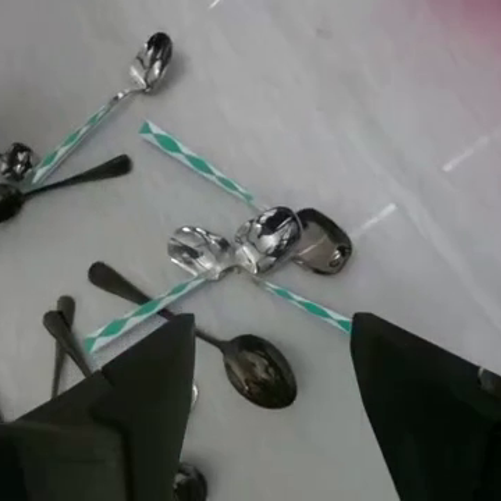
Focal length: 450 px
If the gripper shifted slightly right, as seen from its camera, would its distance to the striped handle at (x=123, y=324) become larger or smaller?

Larger.

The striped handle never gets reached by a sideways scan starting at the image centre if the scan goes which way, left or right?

Right.

